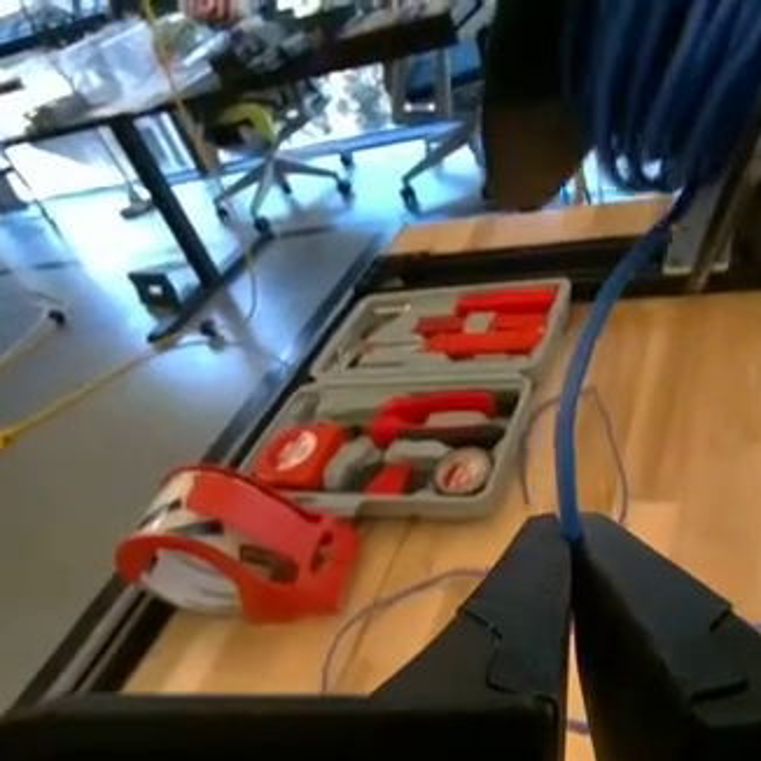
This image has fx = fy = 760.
Prompt: Sorting detections by x descending, would the red tape dispenser come before or after an object sitting exactly at the image centre? Format: JSON
Response: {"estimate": "after"}

Prompt: If you cut the picture in two and binned the half with the red tape dispenser, which half, left or right, did you bin? Format: JSON
Response: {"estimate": "left"}

